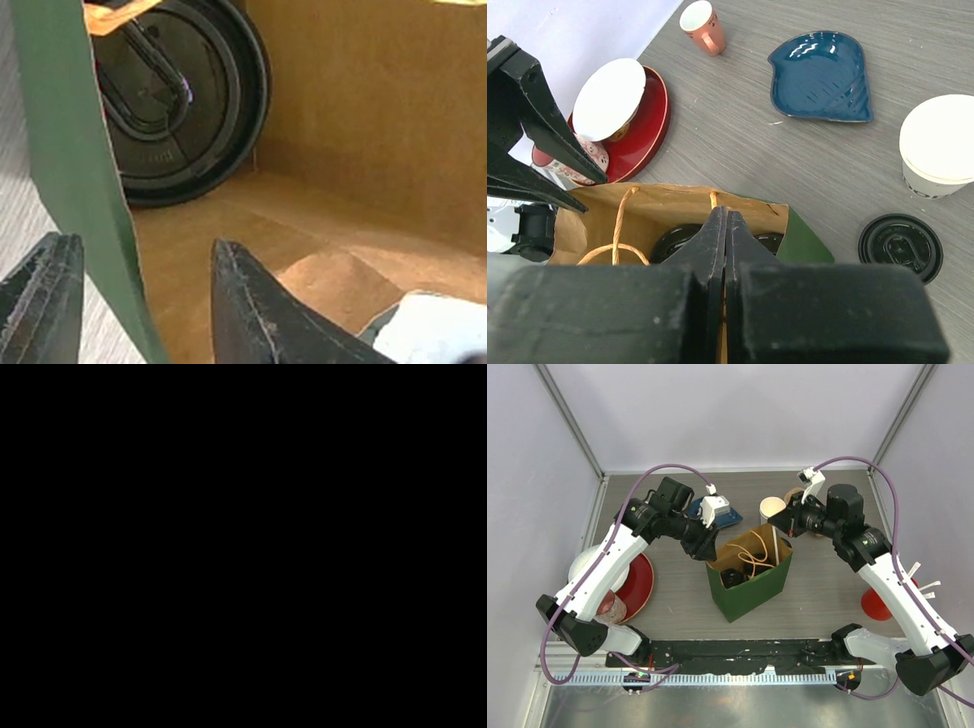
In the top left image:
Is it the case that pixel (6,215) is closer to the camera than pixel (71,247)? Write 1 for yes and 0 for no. 0
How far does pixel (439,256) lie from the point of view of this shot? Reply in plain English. The depth is 198 millimetres.
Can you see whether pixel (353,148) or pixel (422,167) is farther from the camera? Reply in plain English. Pixel (353,148) is deeper.
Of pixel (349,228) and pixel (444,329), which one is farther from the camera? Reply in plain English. Looks like pixel (444,329).
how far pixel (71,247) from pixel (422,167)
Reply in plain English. Straight line: 150 millimetres.
